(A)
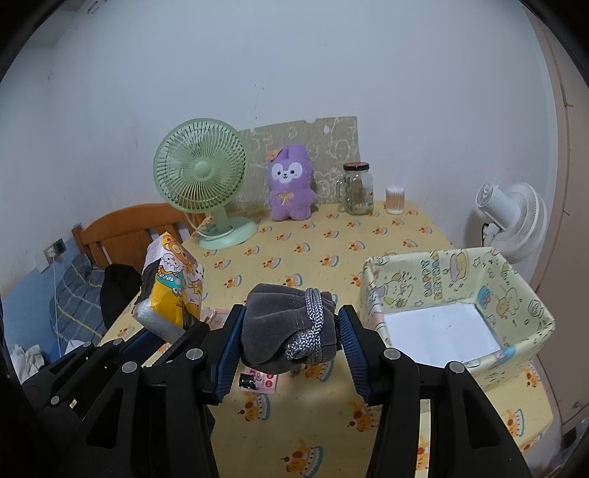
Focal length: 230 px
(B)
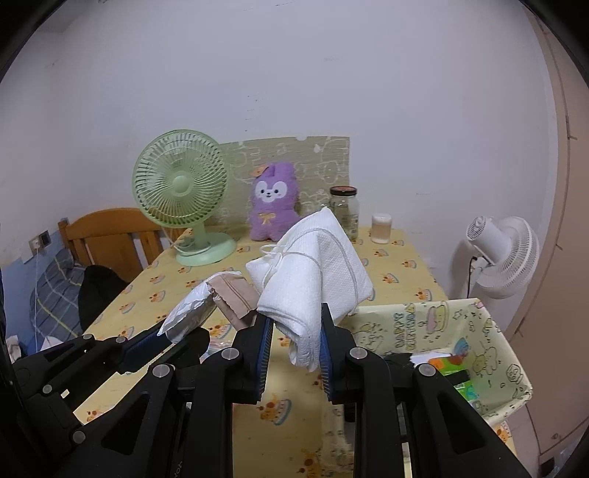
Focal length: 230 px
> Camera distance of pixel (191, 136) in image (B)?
Roughly 37.5 cm from the viewpoint.
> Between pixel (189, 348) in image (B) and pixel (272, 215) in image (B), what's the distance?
That's roughly 49.6 cm.
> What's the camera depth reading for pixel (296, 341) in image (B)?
That's 9.5 cm.
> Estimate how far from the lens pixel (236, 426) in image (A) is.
About 18.3 cm from the camera.
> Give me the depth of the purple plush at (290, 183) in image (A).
59.5 cm, roughly.
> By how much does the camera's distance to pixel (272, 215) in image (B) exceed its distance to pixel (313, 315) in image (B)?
Pixel (272, 215) in image (B) sits 48.9 cm further back.
